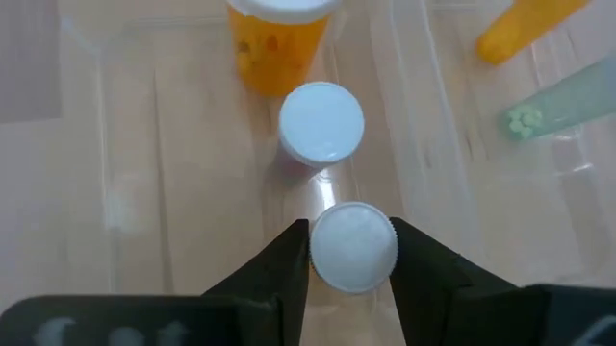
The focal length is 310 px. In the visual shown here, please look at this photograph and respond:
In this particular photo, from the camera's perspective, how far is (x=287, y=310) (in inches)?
2.85

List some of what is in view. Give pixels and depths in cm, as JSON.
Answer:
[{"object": "white cap", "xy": [353, 247], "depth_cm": 9.0}]

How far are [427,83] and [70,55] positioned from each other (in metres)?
0.188

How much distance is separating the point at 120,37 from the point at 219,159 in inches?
3.18

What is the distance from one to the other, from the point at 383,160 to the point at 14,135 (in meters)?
0.177

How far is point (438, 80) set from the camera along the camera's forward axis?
0.593 ft

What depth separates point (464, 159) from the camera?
0.573 feet

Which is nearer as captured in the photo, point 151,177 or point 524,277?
point 151,177

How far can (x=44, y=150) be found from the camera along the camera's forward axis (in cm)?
14.2

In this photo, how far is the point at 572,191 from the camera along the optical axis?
182 millimetres

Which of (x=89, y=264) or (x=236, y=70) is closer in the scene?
(x=89, y=264)

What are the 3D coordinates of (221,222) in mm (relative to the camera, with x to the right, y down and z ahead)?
(-42, 23, 149)

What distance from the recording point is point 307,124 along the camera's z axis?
0.093 m

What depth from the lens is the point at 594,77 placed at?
0.432 ft

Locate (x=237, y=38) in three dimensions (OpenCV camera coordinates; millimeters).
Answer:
(-30, -57, 130)

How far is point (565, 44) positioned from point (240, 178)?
22.4 cm

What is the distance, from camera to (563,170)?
0.602 ft
